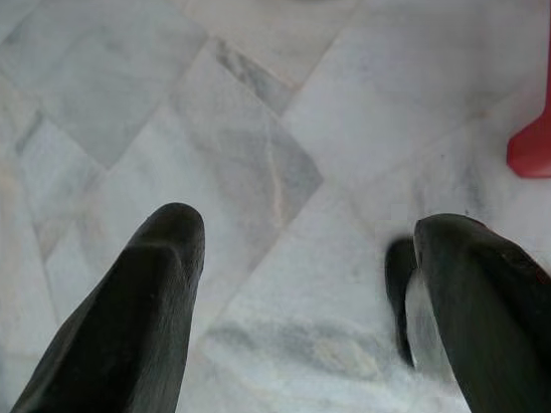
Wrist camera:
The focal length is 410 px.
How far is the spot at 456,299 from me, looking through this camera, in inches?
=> 3.2 inches
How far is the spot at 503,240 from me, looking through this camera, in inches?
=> 3.0 inches
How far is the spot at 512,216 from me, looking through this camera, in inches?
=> 23.3 inches
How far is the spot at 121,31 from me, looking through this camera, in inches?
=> 30.9 inches
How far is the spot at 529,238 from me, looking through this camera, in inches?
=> 23.1 inches
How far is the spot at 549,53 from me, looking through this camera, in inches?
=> 19.8 inches
